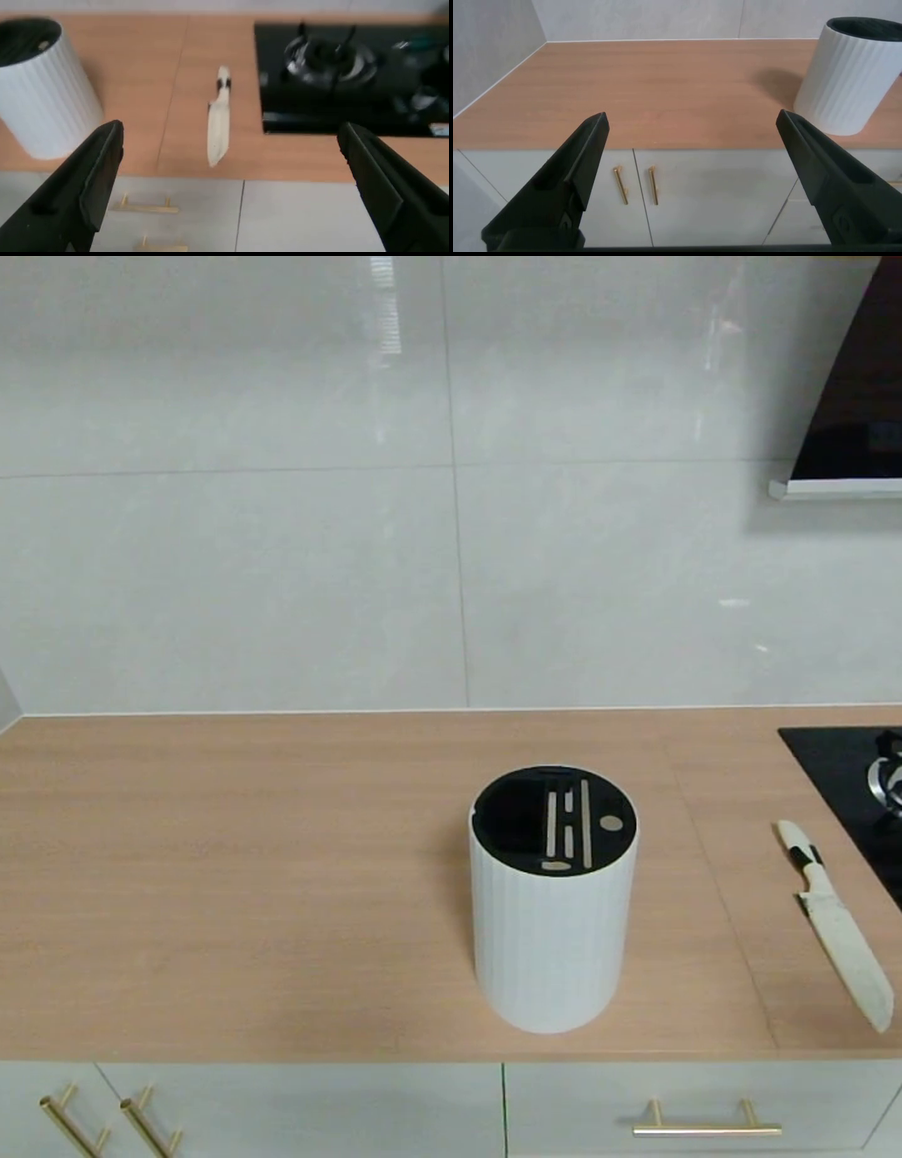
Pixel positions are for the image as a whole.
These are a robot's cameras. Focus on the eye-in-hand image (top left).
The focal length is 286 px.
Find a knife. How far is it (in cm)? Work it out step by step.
Position in the image: (219, 118)
Edge pixels: (208, 116), (229, 116)
Size in the image = 229 - 208 = 21 px
Physical size ~ 4.3 cm
Depth = focal length * physical size / size in the image = 286 * 4.3 / 21 = 58.6 cm
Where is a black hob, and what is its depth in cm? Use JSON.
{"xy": [370, 76], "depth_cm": 64.9}
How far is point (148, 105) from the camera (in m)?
0.609
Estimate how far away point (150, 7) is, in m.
0.878
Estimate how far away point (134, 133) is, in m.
0.558
